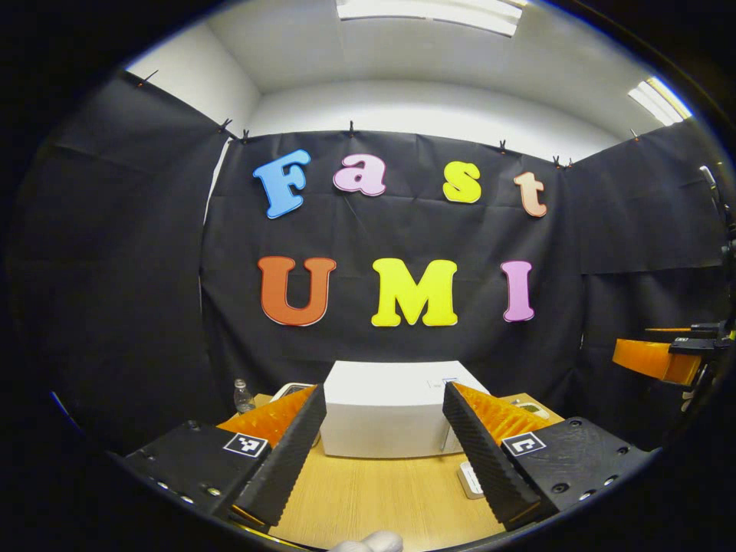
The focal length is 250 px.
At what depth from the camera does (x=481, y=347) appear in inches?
35.06

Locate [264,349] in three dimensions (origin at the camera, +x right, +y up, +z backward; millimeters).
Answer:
(-410, -319, -857)

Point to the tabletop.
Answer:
(369,502)

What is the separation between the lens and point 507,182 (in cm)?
96.4

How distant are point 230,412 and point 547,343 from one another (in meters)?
1.492

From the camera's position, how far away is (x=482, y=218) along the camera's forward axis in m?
0.957

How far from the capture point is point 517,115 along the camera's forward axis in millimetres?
1005

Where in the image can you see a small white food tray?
(469, 480)

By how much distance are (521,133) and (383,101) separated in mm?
833

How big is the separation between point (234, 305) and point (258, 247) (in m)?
0.276

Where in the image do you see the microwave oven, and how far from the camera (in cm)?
(392, 409), 44.0 cm

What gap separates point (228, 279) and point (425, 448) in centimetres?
93.1

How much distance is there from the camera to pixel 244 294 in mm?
872

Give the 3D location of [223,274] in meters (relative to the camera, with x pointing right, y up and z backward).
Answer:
(-0.581, 0.008, -0.861)

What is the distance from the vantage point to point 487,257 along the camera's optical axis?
0.937 metres

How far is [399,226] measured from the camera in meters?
0.942

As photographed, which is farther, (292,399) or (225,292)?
(225,292)

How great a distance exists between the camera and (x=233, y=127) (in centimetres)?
89.7

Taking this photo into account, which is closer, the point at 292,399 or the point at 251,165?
the point at 292,399

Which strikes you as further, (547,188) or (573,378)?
(547,188)
